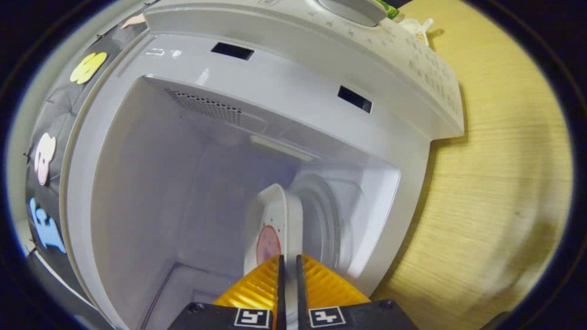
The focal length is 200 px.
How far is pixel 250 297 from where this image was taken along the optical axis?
0.074m

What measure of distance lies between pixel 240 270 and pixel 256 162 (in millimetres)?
260

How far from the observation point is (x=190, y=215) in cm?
31.4

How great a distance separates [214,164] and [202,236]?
16.4cm

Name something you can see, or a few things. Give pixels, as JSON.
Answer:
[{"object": "control knob", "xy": [350, 3]}, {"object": "white plate", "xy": [275, 212]}]

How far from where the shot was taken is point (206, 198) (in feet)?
1.074

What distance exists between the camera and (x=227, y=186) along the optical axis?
0.339 metres

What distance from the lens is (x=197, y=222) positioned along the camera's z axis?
0.318 meters

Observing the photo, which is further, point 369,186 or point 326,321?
point 369,186

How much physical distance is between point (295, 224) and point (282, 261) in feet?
0.118

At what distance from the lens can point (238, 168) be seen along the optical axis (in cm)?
34.6

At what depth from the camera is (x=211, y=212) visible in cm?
32.9

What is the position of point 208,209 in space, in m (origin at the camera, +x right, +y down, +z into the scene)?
(-0.163, 0.095, 0.327)

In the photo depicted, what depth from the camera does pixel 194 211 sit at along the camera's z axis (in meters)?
0.318

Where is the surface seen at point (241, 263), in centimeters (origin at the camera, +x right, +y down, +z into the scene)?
(-10.7, 23.0, 33.4)
